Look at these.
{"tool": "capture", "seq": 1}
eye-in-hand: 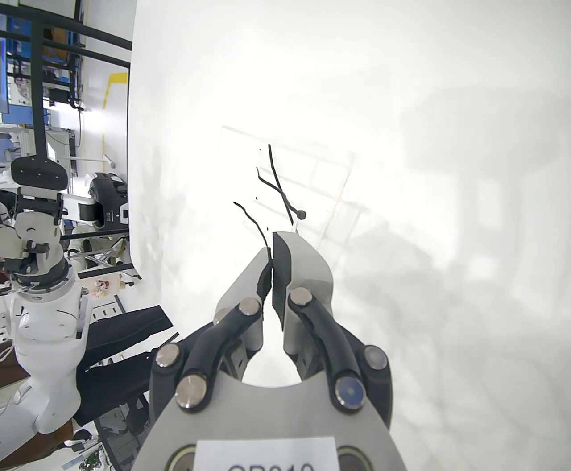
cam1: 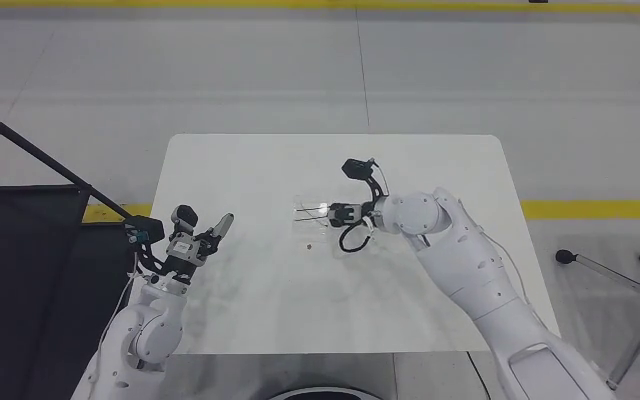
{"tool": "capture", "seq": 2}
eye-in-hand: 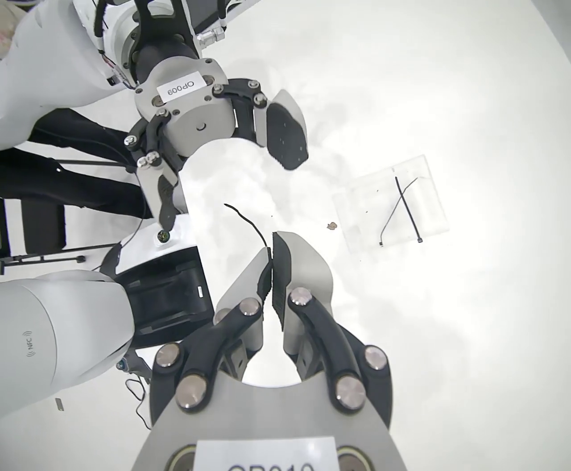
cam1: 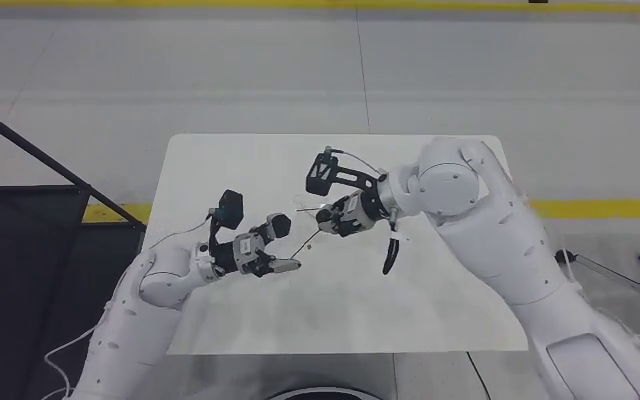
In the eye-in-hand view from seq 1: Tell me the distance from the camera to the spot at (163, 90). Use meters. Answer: 0.296
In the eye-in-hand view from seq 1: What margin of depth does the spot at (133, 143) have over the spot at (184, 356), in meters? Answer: 0.322
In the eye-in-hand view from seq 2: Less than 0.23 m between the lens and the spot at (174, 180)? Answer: Yes.
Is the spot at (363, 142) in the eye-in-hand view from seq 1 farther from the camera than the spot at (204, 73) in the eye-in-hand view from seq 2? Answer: No.
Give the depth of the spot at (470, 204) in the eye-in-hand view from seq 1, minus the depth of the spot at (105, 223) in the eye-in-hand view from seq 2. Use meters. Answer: -1.109
